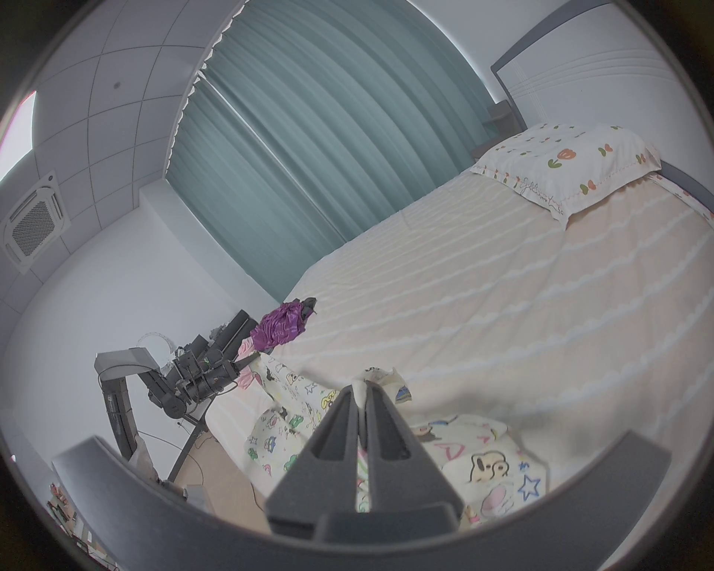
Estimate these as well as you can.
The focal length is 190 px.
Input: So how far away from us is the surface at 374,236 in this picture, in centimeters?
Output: It's roughly 112.2 centimeters from the lens.
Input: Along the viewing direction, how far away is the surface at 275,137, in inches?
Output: I'd say 52.7 inches.
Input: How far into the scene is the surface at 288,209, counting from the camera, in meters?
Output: 1.771 meters from the camera.
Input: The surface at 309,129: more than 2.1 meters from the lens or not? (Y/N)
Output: N
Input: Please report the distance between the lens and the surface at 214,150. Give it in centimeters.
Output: I'd estimate 149.5 centimeters.
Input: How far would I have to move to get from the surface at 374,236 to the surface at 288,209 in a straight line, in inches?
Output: It's about 44.0 inches.
